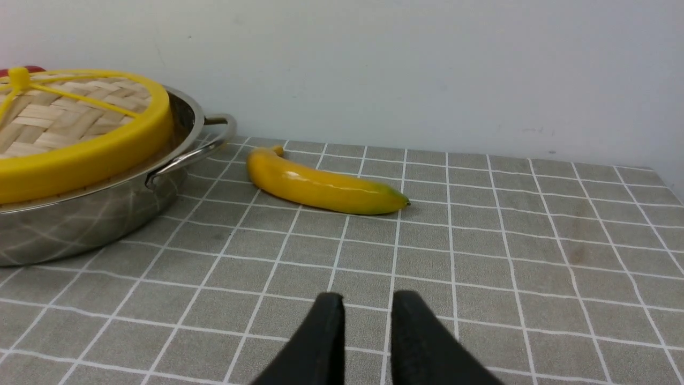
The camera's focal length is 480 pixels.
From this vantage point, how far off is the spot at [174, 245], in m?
Looks like 0.413 m.
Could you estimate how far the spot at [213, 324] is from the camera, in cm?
34.0 cm, roughly.
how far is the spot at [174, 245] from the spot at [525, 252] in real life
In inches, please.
Around 11.8 in, point to point.
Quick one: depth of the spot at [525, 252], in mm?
Roughly 418 mm from the viewpoint.
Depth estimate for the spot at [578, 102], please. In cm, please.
I'd say 54.1 cm.
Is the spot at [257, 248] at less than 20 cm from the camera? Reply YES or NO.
NO
